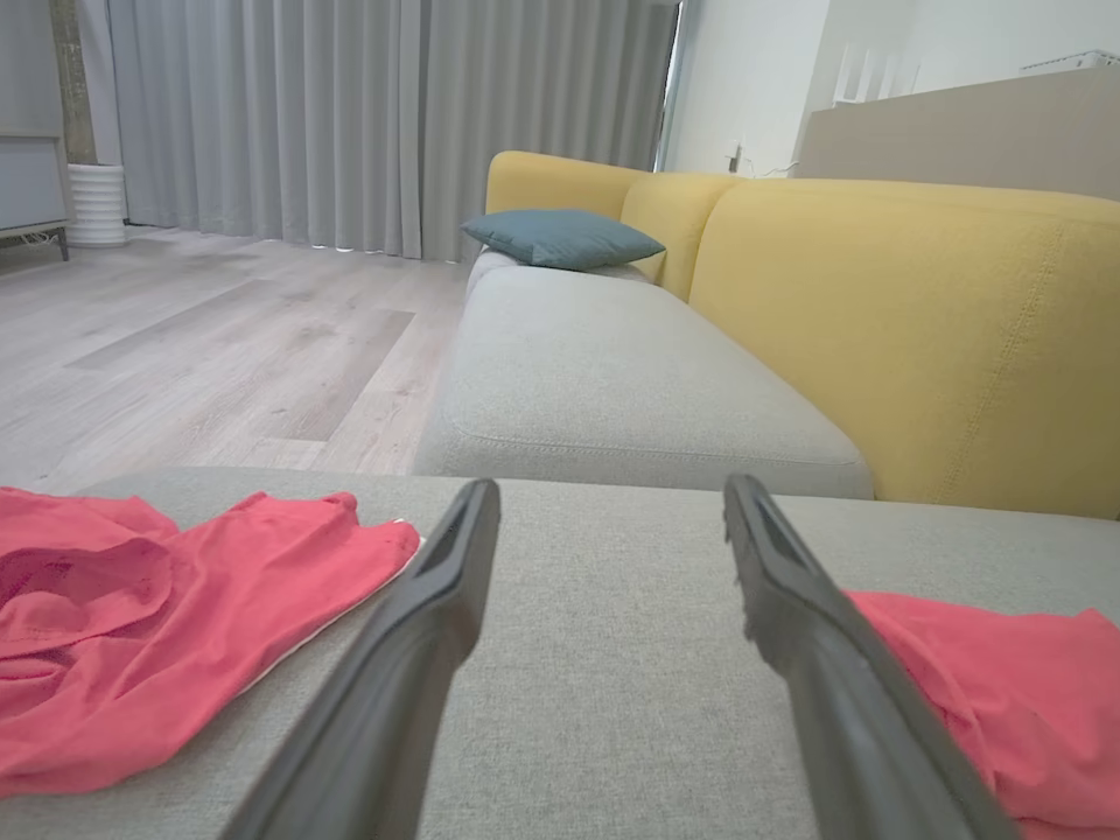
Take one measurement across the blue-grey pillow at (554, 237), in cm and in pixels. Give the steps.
Physical size ≈ 64.9 cm
Opposite edges: (462, 227), (662, 249)
Apparent size = sqrt((662 - 462)^2 + (249 - 227)^2) = 201 px
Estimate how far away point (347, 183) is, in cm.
328.5
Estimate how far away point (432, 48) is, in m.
3.10
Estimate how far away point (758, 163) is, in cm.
199.9
